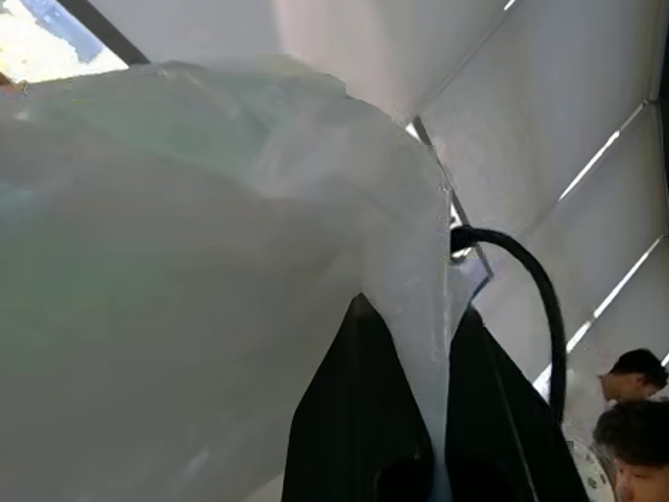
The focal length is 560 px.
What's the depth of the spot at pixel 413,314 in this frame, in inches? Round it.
3 in

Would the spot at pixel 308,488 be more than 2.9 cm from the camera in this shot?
Yes

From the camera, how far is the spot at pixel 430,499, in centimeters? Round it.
6 cm

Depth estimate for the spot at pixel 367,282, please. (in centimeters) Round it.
8 cm

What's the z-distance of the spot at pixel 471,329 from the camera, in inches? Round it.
3 in

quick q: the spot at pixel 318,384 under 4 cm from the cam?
No

